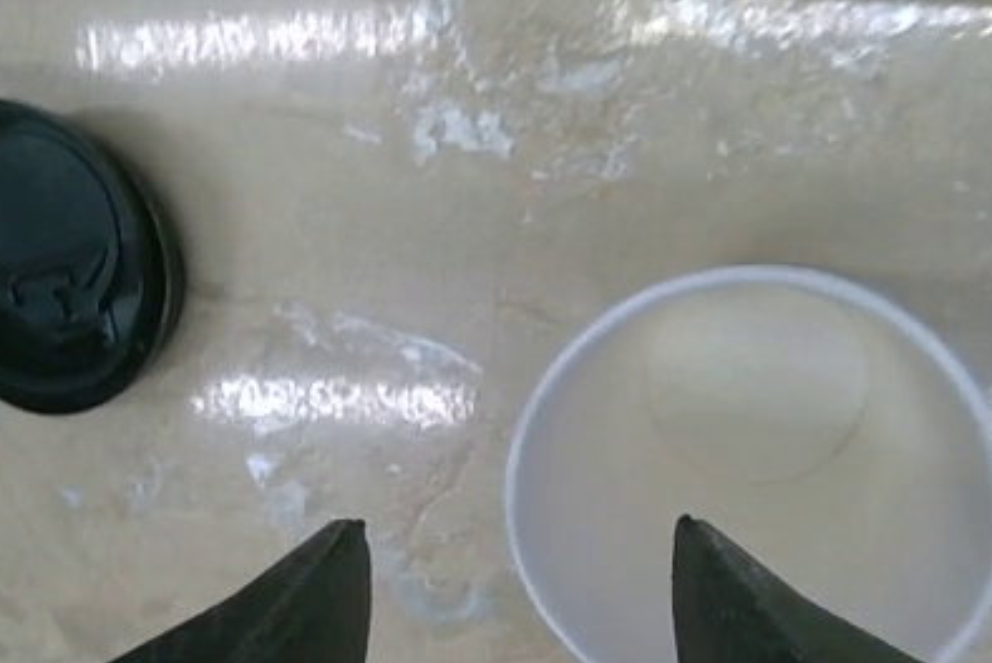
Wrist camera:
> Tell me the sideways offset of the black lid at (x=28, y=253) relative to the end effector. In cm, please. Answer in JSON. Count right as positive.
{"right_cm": -15.5}
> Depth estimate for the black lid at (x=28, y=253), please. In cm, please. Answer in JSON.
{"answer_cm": 30.8}
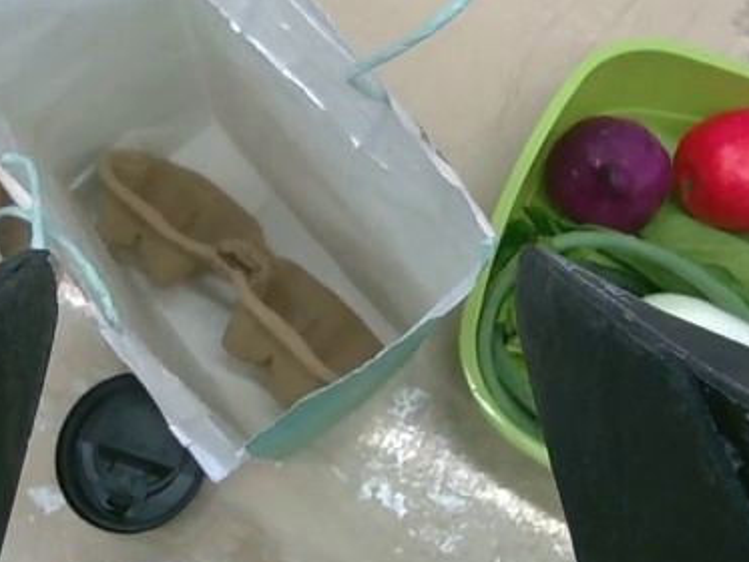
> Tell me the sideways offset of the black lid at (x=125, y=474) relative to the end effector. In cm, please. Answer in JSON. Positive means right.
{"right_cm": -9.8}
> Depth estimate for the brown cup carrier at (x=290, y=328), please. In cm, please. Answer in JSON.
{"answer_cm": 43.8}
